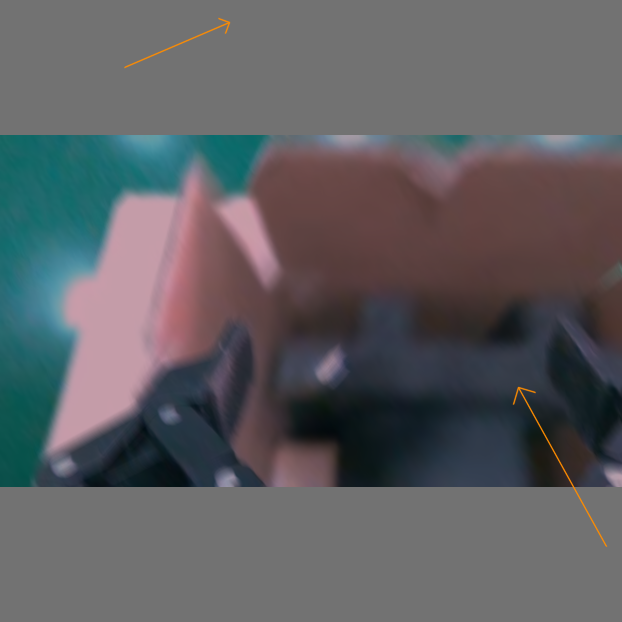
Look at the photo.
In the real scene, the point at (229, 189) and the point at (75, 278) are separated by 15.9 cm, point to point.
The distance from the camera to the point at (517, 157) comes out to 19.4 cm.
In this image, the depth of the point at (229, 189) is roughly 46.4 cm.
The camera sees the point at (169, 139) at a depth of 48.6 cm.
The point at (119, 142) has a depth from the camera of 48.9 cm.
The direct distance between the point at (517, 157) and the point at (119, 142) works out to 41.7 cm.
